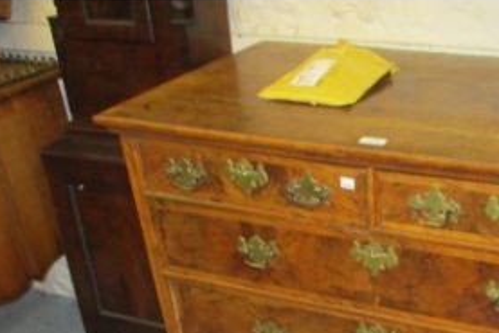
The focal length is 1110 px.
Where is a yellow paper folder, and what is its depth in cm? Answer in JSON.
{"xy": [330, 76], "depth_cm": 176.5}
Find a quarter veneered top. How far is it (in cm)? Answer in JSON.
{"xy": [453, 125], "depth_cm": 164.1}
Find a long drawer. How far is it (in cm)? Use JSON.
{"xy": [426, 279], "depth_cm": 166.6}
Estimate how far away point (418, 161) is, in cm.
153.8
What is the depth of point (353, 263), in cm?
170.2
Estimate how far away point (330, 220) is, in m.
1.67
